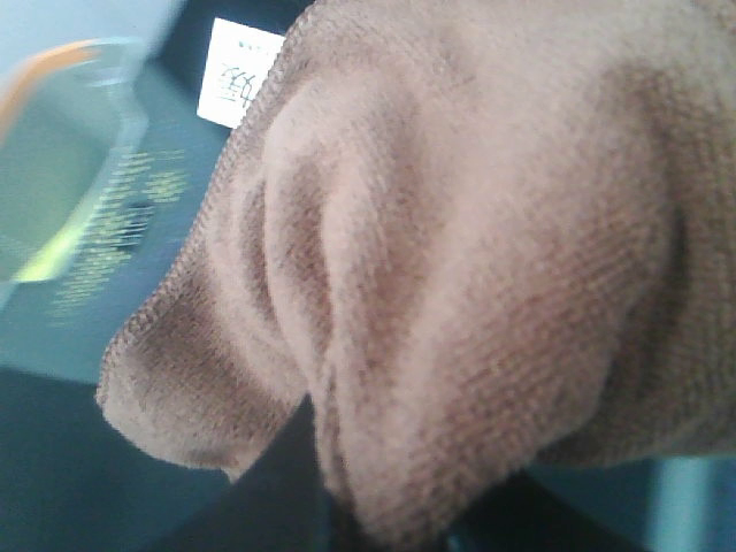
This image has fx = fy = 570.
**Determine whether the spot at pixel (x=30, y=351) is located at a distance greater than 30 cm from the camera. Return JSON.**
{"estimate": true}

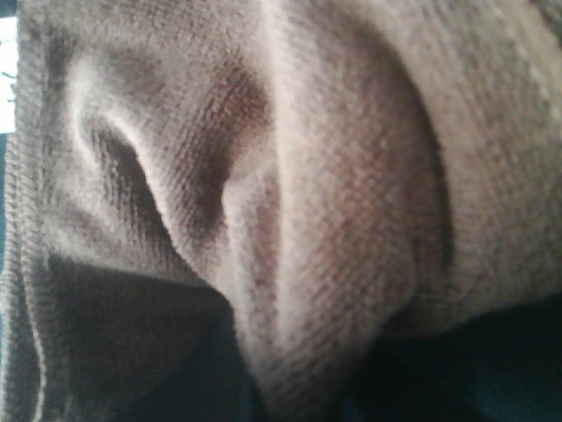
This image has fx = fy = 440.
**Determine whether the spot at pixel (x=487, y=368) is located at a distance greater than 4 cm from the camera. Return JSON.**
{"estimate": true}

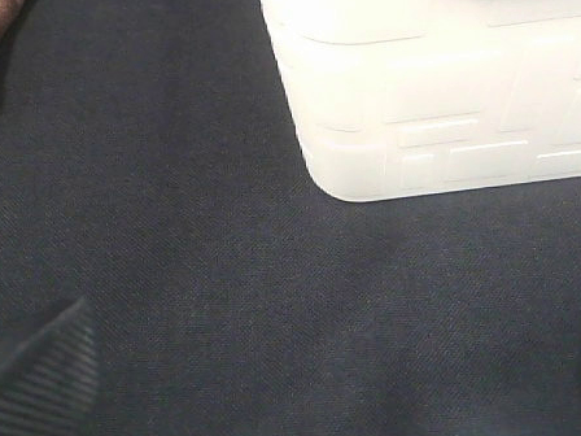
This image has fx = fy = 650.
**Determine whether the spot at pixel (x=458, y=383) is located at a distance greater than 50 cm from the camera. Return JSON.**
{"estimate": false}

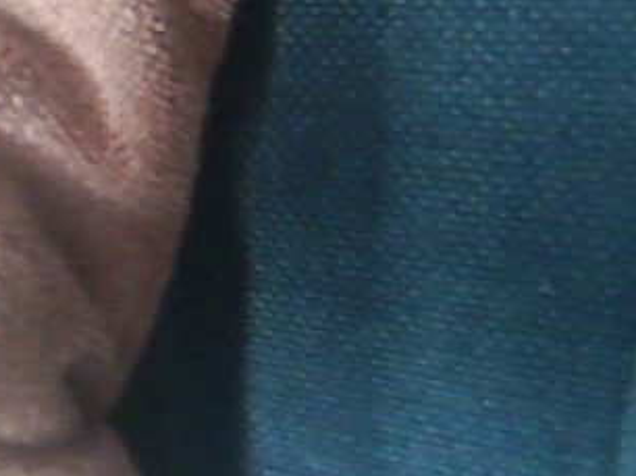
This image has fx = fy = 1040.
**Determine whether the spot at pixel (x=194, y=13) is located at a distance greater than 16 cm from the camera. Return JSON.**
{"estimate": false}

